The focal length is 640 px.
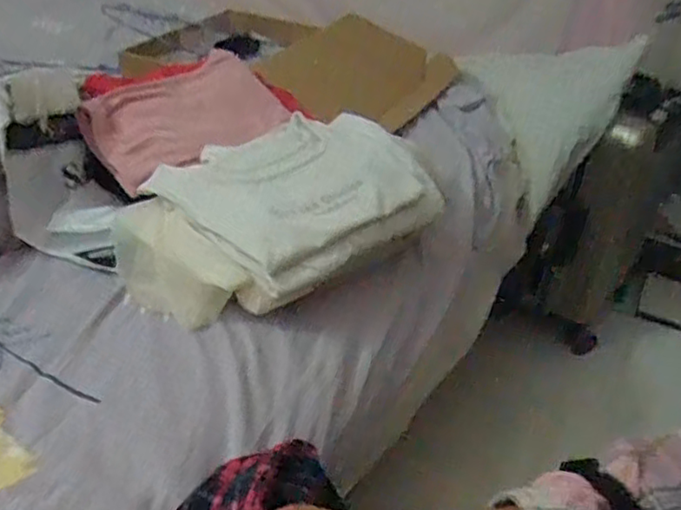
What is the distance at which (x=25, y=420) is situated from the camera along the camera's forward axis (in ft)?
1.96

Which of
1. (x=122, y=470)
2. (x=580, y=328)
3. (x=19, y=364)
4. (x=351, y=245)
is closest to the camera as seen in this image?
(x=122, y=470)

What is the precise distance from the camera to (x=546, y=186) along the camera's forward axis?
122.4 centimetres

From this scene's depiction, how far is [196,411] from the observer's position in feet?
2.01

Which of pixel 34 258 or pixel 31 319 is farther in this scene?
pixel 34 258

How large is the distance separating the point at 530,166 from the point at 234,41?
0.77 meters

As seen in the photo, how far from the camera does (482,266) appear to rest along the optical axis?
1.19m

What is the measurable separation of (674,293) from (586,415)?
1.290 ft

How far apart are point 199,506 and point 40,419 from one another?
18.6 cm

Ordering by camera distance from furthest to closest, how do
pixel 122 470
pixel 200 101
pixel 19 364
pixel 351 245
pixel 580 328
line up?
pixel 580 328, pixel 200 101, pixel 351 245, pixel 19 364, pixel 122 470

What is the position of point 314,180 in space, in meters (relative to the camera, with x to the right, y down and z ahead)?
(-0.030, -0.088, 0.760)

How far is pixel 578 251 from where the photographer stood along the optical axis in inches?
56.60

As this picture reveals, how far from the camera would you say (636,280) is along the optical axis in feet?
5.09

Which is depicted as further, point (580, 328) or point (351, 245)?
point (580, 328)

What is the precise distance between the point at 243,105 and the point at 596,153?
2.182 ft

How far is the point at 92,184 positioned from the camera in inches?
36.32

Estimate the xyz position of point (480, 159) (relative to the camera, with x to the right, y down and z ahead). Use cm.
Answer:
(24.2, -16.6, 110.4)

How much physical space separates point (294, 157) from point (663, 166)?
88.2cm

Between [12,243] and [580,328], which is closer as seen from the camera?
[12,243]

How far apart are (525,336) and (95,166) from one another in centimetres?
95.4

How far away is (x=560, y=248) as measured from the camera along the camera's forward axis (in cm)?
135.6

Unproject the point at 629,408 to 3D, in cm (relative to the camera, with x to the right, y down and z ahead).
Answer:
(67.8, 36.2, 150.3)

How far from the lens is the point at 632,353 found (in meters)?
1.48
